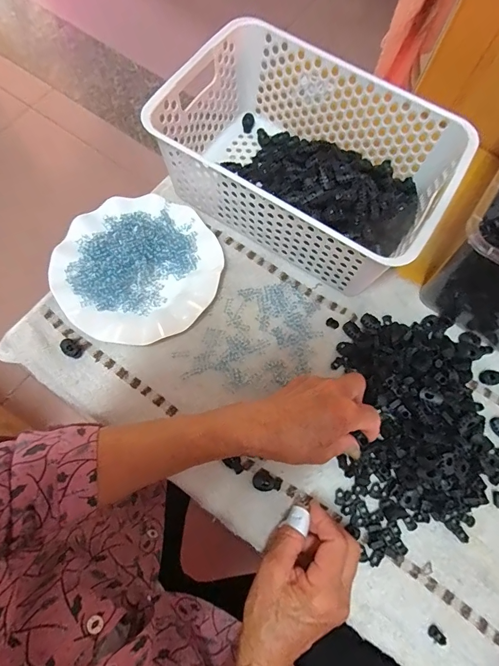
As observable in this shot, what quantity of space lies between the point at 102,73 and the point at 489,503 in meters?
1.483

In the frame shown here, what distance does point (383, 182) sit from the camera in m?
0.444

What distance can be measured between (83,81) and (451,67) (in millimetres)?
1142

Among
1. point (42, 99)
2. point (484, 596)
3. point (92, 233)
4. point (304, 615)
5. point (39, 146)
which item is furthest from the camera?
point (39, 146)

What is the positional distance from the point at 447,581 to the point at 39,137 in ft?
5.060

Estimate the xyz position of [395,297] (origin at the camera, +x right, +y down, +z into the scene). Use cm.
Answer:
(17.5, -4.2, 44.6)

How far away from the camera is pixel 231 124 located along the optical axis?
20.24 inches

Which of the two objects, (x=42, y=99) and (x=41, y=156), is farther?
(x=41, y=156)

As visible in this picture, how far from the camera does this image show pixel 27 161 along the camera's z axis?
51.68 inches

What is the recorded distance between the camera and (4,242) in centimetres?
150.7

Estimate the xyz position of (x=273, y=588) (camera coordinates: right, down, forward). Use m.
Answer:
(0.020, 0.209, 0.303)

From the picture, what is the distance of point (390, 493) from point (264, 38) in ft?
1.730

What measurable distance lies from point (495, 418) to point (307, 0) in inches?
71.56

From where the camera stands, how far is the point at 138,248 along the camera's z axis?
421mm

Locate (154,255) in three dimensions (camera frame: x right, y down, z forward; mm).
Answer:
(-111, -90, 430)

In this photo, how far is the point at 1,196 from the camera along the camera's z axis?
1394mm

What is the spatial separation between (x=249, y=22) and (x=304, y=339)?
0.367 m

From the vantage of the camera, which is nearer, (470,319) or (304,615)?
(304,615)

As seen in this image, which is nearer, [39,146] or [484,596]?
[484,596]

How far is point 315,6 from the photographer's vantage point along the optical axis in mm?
1523

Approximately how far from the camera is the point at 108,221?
442 millimetres

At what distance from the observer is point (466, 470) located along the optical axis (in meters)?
0.374

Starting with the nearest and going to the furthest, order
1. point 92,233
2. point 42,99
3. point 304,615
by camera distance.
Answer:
point 304,615
point 92,233
point 42,99
